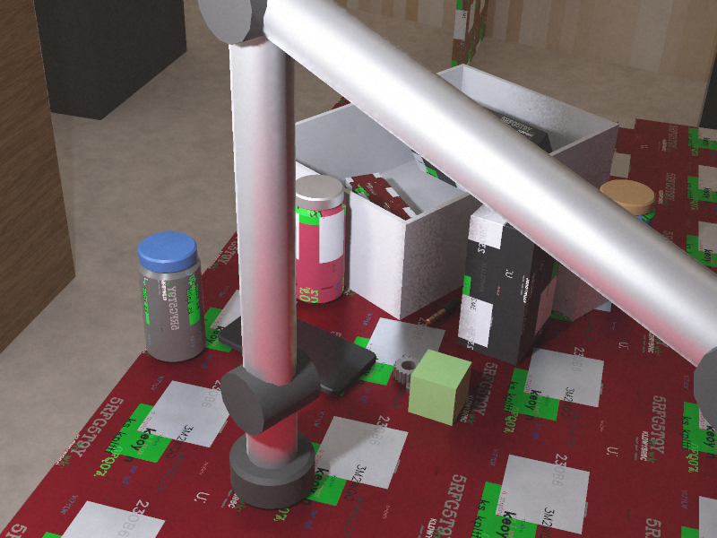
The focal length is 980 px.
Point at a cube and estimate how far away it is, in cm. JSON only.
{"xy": [439, 386], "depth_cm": 90.9}
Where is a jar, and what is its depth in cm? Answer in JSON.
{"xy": [320, 238], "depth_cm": 103.3}
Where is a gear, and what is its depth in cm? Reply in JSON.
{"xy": [404, 368], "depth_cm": 99.1}
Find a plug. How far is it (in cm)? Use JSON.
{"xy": [444, 310], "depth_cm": 107.0}
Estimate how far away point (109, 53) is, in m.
3.313
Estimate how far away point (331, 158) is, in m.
1.261
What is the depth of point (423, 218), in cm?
101.7
